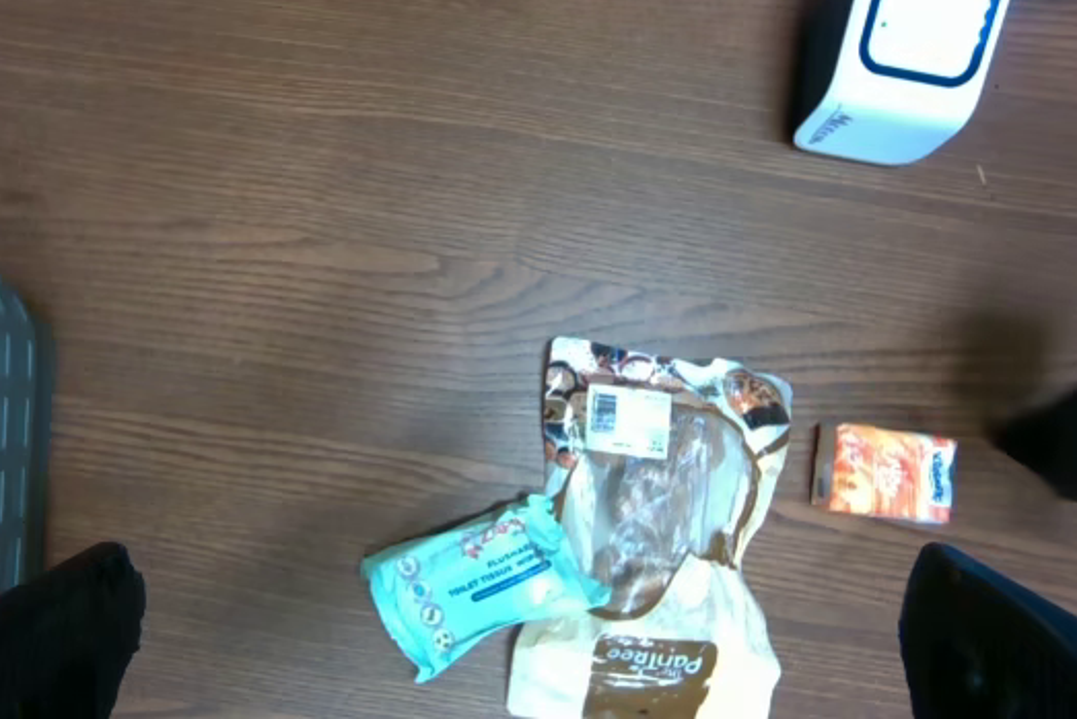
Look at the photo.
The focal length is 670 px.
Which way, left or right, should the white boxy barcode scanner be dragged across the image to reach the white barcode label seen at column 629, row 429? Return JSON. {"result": "left"}
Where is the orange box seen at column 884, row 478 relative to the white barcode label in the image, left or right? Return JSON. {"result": "right"}
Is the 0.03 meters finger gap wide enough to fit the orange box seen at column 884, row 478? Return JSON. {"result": false}
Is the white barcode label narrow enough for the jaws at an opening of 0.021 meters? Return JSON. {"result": false}
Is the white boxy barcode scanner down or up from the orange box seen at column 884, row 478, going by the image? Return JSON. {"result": "up"}
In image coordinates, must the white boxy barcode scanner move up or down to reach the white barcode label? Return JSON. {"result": "down"}
